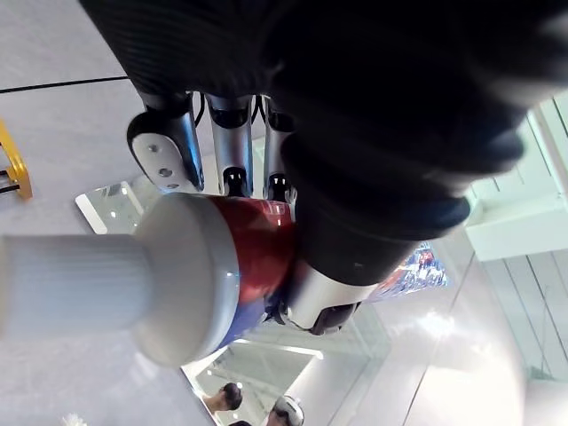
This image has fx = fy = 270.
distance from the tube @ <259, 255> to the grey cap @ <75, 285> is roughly 4.0 cm
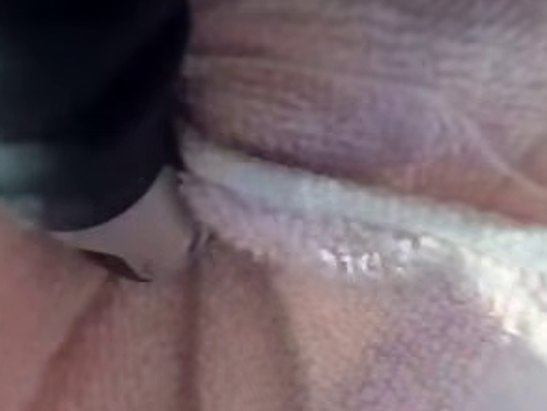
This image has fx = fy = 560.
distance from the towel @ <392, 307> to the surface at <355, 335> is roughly 0.7 cm
